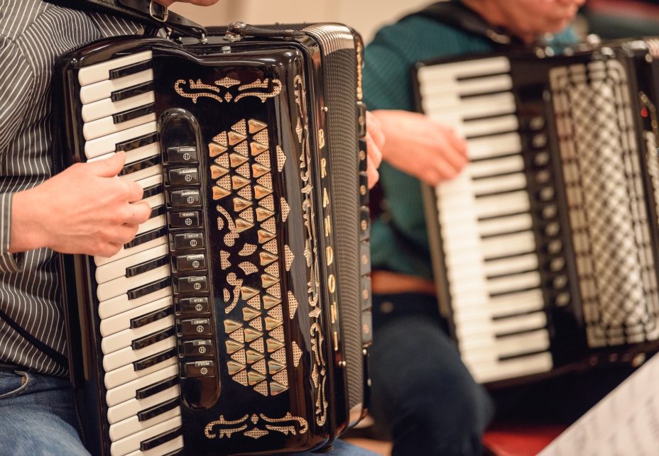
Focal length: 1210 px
The distance between the lens and the black piano key at pixel 146,237 is 5 ft.
The white piano key at pixel 464,69 has a depth from the camera of 6 ft.
From where the picture was taken, the accordion keyboard at pixel 489,224 is about 6 ft away.
Seen from the camera, the green knit sweater lies at a depth of 6 ft.
Along the camera's viewing axis, pixel 449,90 is 6 ft out.
